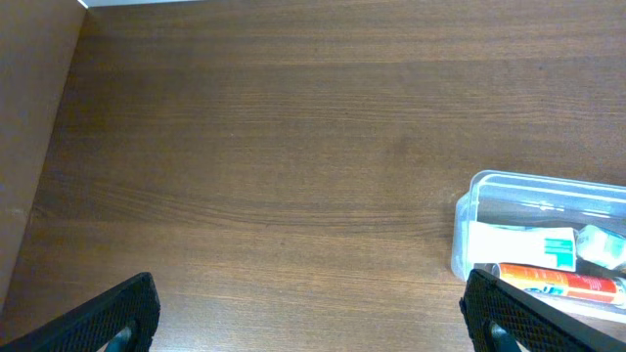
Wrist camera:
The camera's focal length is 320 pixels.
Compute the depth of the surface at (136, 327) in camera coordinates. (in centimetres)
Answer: 8.4 cm
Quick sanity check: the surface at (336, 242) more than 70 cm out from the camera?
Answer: no
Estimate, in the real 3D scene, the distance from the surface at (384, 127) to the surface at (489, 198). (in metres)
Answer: 0.178 m
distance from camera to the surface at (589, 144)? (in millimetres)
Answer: 439 mm
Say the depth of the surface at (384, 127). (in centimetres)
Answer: 48.5 cm
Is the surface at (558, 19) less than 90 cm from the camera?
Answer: yes
